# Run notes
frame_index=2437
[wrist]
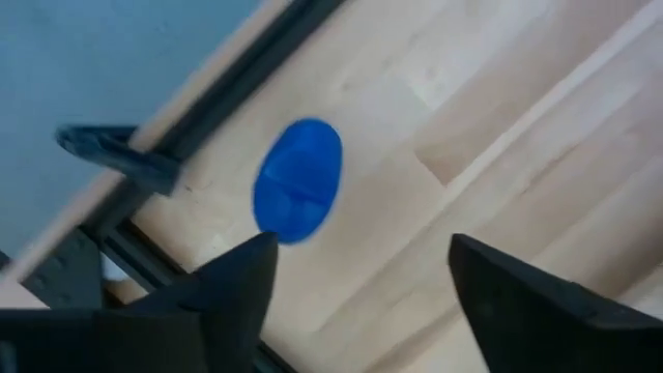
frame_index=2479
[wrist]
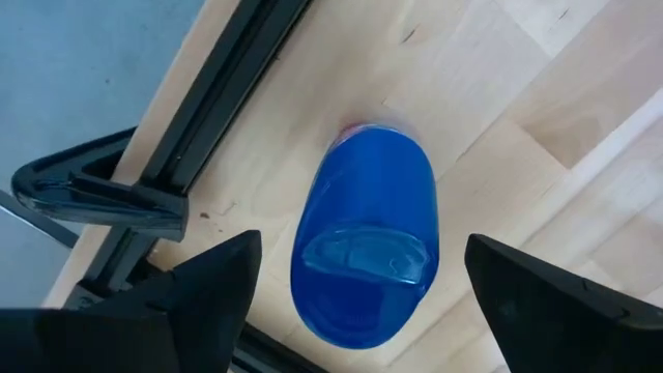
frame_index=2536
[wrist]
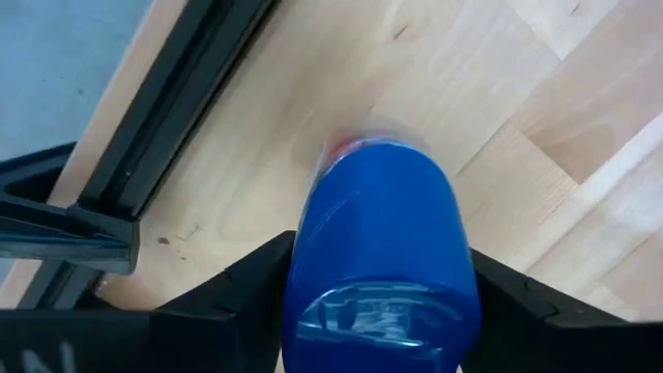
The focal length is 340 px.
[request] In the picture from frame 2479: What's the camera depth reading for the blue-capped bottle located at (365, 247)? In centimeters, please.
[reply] 8.4cm
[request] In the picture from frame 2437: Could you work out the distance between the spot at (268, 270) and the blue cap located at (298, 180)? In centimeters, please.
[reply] 7.0cm
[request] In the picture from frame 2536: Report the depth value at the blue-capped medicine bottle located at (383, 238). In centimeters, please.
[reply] 7.0cm
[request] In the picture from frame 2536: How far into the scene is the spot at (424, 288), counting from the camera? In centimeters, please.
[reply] 6.4cm
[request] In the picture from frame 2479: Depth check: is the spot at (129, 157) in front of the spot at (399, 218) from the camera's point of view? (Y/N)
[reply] N
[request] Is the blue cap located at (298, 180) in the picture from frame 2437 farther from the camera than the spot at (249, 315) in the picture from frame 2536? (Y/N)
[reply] Y
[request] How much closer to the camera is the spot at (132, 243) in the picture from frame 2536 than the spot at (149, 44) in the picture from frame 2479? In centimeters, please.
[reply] 77.9cm
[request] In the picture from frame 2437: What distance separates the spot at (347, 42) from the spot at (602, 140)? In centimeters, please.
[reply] 20.3cm
